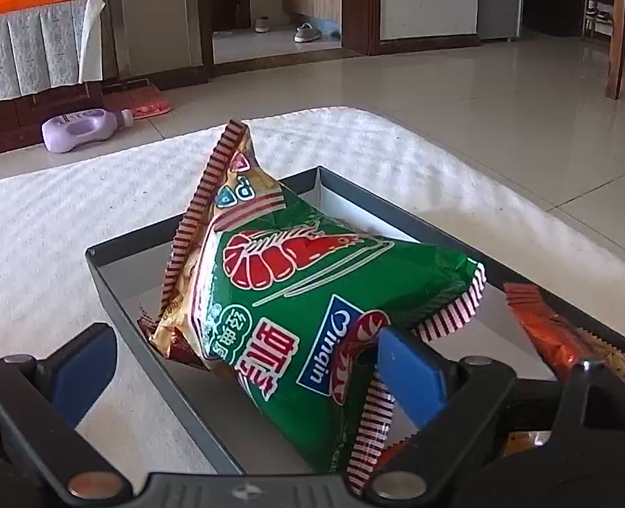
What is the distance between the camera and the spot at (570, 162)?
about 1.61 m

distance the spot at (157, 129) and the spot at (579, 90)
about 2.11 m

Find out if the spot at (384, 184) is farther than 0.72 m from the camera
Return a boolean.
false

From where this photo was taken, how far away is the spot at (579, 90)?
about 2.36 m

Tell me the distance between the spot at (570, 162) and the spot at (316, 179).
about 1.56 m

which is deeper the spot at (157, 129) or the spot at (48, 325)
the spot at (157, 129)

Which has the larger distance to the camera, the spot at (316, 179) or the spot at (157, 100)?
the spot at (157, 100)

